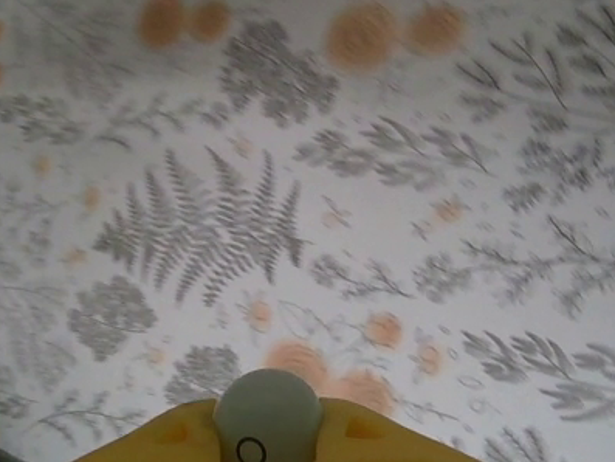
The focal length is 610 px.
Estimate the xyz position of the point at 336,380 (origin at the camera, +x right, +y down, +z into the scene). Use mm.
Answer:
(15, 80, 331)

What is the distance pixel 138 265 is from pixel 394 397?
7.19 inches

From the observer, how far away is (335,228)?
339 millimetres

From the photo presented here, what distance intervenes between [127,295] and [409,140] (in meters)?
0.207

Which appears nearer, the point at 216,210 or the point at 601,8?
the point at 601,8

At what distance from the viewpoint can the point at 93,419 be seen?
0.397 m

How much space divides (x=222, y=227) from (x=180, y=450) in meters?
0.296

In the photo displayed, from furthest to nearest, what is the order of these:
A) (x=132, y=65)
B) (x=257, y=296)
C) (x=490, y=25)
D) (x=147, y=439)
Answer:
(x=132, y=65) → (x=257, y=296) → (x=490, y=25) → (x=147, y=439)

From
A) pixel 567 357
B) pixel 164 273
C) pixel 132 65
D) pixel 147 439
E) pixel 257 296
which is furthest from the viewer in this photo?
pixel 132 65

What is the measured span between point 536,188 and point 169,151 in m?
0.222

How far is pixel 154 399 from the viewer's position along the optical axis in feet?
1.242

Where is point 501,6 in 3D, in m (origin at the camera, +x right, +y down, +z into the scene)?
(0.099, -0.115, 0.312)

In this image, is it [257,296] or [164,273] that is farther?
[164,273]

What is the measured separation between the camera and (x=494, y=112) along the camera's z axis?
0.309m

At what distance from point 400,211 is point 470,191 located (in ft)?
0.120

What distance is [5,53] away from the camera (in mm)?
466

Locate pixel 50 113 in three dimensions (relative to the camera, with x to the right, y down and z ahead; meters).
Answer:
(-0.194, -0.088, 0.438)

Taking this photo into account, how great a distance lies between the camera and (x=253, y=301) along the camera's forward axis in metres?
0.356

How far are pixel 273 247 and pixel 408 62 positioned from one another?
127 millimetres

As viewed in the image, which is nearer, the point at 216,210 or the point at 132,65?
the point at 216,210

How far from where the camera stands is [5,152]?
45.5cm

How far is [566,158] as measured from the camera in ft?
0.966

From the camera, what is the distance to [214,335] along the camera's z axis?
1.196 ft
